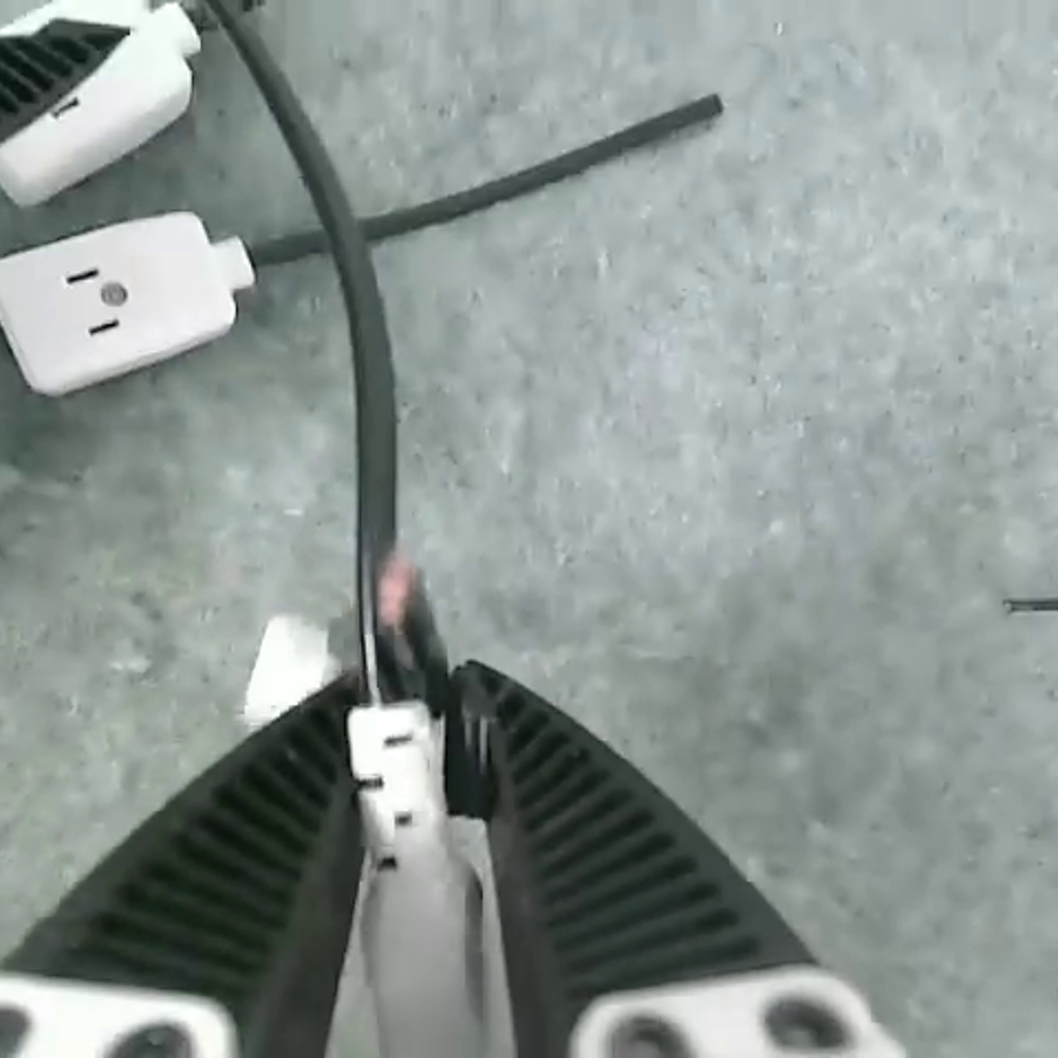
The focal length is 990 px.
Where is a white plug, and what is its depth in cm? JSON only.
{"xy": [93, 307], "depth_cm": 22.3}
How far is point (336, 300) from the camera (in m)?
0.253
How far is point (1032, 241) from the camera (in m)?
0.293
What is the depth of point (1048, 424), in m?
0.296
